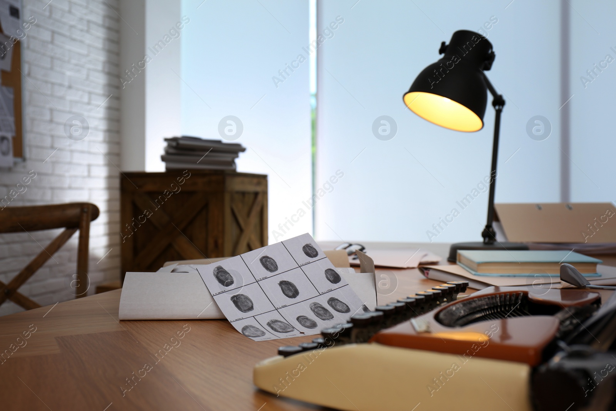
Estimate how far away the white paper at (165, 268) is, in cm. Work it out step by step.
Edges: (156, 272), (177, 264)
True span ≈ 3.6 cm
Span in the image = sqrt((177 - 156)^2 + (272 - 264)^2) = 22 px
Focal length ≈ 430 px
Depth = focal length * true span / span in the image = 430 * 3.6 / 22 = 70.4 cm
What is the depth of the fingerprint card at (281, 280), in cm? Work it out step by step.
Edges: (198, 268), (365, 307)
True span ≈ 21.9 cm
Span in the image = sqrt((365 - 198)^2 + (307 - 268)^2) = 171 px
Depth = focal length * true span / span in the image = 430 * 21.9 / 171 = 55.1 cm
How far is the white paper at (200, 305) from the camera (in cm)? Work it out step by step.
Edges: (120, 295), (376, 295)
True span ≈ 32.6 cm
Span in the image = 376 - 120 = 256 px
Depth = focal length * true span / span in the image = 430 * 32.6 / 256 = 54.8 cm
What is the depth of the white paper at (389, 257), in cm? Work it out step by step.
Edges: (349, 259), (441, 257)
True span ≈ 24.0 cm
Span in the image = sqrt((441 - 349)^2 + (259 - 257)^2) = 92 px
Depth = focal length * true span / span in the image = 430 * 24.0 / 92 = 112.2 cm
